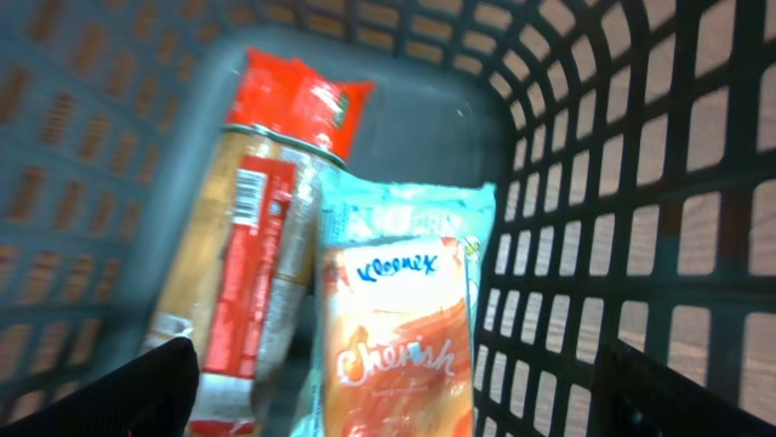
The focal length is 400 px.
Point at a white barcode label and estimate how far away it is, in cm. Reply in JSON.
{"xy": [251, 180], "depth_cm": 23.5}
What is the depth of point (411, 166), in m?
0.29
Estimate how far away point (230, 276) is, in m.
0.23
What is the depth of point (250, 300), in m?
0.22
